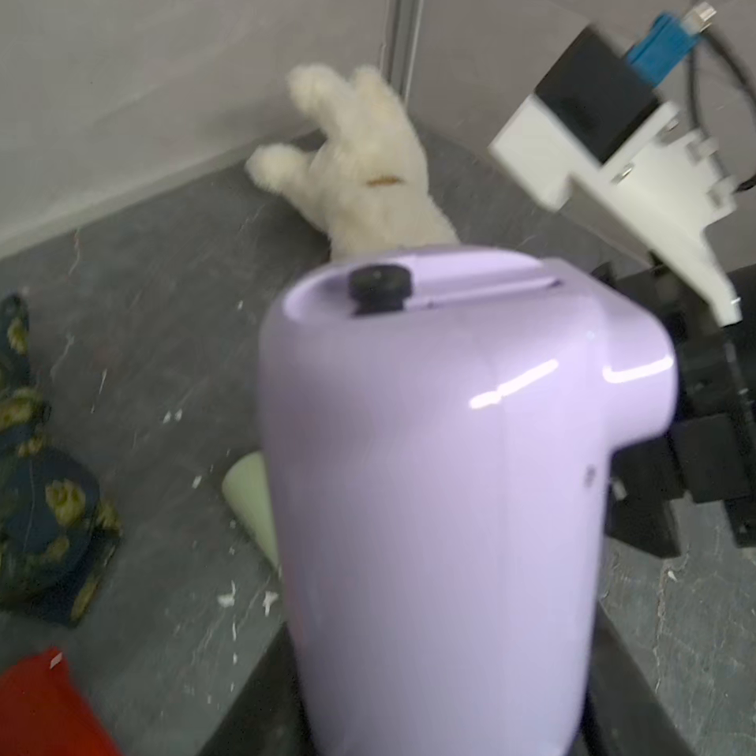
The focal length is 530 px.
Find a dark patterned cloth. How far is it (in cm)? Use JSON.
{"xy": [44, 529], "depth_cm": 29.2}
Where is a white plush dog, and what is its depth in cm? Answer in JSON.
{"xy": [354, 187], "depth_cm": 45.1}
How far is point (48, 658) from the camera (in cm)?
26.1
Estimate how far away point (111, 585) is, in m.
0.31
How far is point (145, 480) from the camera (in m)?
0.35
